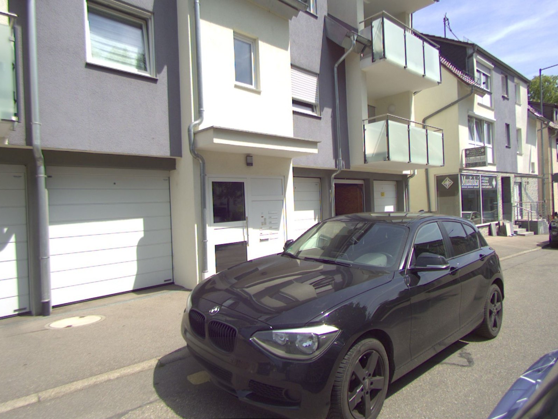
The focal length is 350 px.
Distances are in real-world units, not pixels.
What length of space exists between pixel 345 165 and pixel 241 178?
173 inches

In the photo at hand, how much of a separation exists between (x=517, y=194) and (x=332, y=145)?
15.4 m

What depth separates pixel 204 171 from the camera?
6.40 meters

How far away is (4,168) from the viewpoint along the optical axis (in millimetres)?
4947

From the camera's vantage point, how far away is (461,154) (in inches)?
599

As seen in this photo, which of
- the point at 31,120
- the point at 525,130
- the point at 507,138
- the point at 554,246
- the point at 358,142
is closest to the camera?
the point at 31,120

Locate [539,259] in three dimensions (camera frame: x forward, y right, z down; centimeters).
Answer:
(1068, 753, 140)

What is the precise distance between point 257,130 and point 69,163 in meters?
3.27

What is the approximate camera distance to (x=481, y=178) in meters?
16.7

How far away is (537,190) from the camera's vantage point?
22.7m

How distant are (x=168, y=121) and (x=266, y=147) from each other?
1.94 m

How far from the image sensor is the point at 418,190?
14.8 m

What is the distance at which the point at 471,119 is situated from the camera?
16.7 m

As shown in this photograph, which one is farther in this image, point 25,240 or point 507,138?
point 507,138

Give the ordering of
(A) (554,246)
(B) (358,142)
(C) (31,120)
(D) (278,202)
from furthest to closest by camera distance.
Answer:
(A) (554,246) > (B) (358,142) > (D) (278,202) > (C) (31,120)

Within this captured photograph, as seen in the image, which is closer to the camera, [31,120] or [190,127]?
[31,120]

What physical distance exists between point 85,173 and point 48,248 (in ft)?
4.52

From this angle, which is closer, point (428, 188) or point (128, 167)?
point (128, 167)

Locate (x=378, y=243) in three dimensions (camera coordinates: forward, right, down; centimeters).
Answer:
(521, 145, 48)

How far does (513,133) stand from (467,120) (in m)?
6.13

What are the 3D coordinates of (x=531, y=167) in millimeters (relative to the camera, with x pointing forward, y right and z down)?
(21863, 15041, -2441)

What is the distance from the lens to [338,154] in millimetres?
10291

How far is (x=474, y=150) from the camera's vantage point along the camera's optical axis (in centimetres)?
1507
